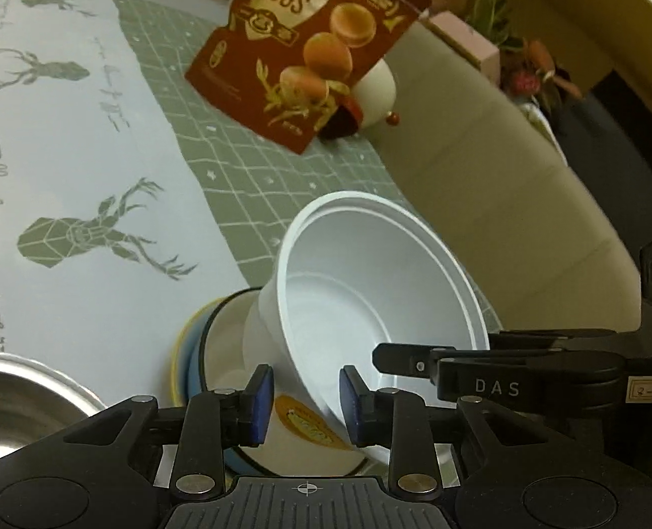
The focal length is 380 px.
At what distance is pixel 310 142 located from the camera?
2.236 ft

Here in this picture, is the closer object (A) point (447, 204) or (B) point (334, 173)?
(B) point (334, 173)

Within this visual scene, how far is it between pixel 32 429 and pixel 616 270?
2.784 feet

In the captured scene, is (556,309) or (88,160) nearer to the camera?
(88,160)

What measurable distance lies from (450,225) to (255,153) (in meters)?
0.452

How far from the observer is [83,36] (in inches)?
16.69

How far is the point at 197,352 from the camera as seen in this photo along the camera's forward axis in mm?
194

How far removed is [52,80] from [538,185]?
0.833 meters

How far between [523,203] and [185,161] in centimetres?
62.7

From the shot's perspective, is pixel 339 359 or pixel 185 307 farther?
pixel 185 307

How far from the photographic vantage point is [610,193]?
81.7cm

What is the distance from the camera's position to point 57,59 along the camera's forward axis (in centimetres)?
35.9

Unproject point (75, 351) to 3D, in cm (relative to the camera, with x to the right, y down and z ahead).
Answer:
(-17.0, 5.8, 21.0)

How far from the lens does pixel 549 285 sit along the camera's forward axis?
65.4 cm

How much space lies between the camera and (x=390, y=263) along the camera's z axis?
0.197m

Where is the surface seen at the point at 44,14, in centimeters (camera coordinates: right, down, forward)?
(-46.2, -43.5, 38.8)

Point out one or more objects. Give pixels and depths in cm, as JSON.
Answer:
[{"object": "deer-print runner", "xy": [53, 153], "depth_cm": 28.4}]

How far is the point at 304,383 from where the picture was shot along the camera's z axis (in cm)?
11.7
